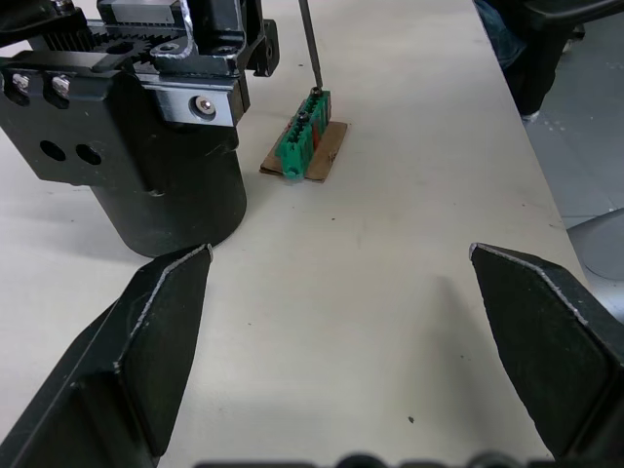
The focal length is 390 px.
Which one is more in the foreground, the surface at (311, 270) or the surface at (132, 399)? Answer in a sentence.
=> Pretty sure it's the surface at (132, 399).
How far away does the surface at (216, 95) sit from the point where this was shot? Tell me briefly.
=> Maybe 8.5 cm.
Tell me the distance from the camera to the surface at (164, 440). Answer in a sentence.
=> That's 7.0 cm.
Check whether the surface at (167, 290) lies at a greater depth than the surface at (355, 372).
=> nope
